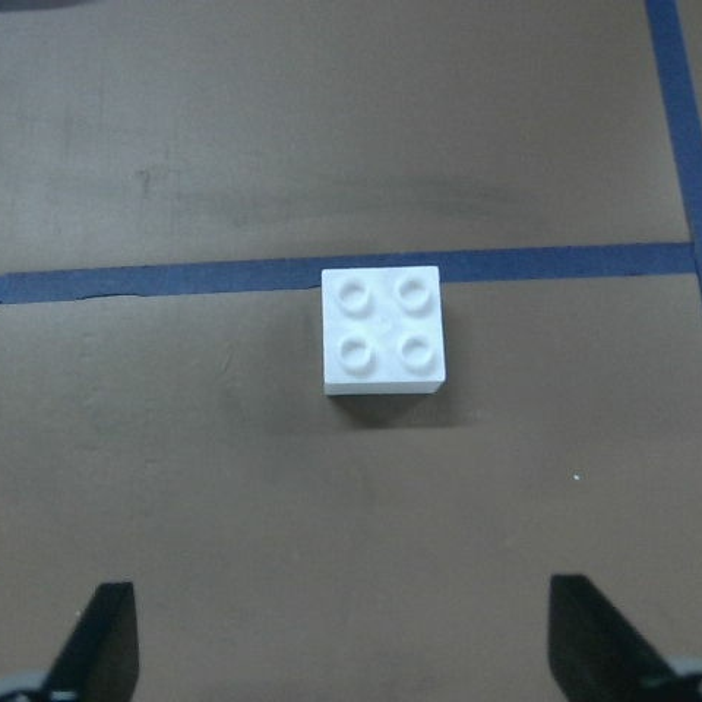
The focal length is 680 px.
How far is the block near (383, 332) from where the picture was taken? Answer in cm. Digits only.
18.2

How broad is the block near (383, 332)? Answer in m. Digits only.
0.032

